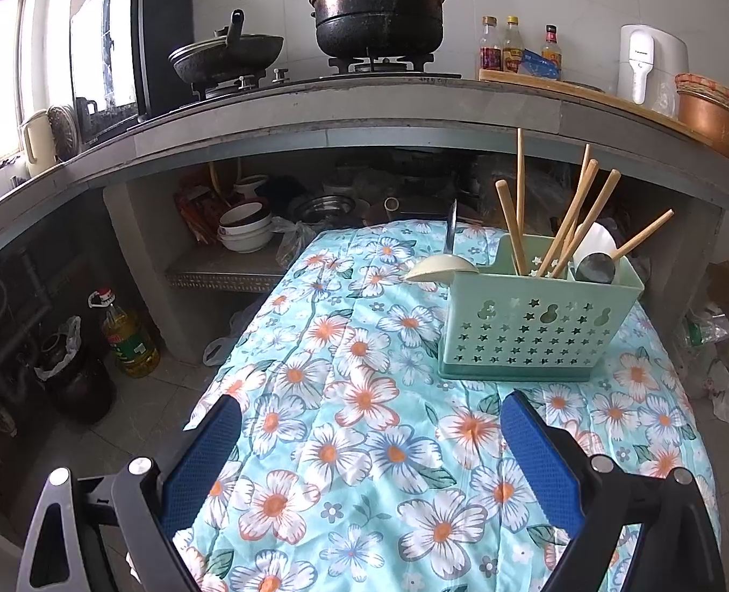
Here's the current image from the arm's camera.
* **extra camera distance the concrete counter at (370, 109) compared to the mint-green perforated utensil holder at (524, 325) (inches):** 6.6
* **which nearer the cream ladle at (438, 267) vs the spot at pixel (157, 349):** cream ladle at (438, 267)
* **closest to lens, the oil bottle at (129, 336) or the floral-cloth table at (347, 449):** floral-cloth table
* **the spot at pixel (438, 322) distance to camera (inches):** 15.5
* **depth to the metal spoon at (593, 270) (inches):** 9.0
* **viewer distance to the spot at pixel (488, 494) (inches):** 8.8
* **the white spoon at (599, 242) depth from viewpoint (inches):** 8.7
* **range delta the spot at pixel (444, 230) minus the spot at pixel (514, 303) (inches):** 10.7
